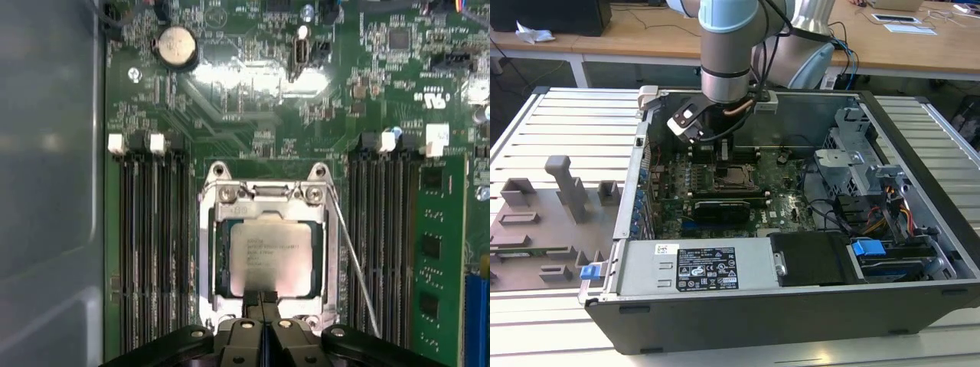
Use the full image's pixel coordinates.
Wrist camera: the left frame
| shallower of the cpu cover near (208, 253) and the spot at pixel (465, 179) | the spot at pixel (465, 179) |
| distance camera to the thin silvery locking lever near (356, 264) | 16.6 cm |
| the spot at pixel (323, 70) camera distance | 16.7 cm |
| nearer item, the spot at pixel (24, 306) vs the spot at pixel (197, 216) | the spot at pixel (24, 306) |
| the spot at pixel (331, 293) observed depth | 16.6 cm |
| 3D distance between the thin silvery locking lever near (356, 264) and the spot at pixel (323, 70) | 10.8 cm |
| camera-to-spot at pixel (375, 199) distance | 16.5 cm |
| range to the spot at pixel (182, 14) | 16.6 cm |
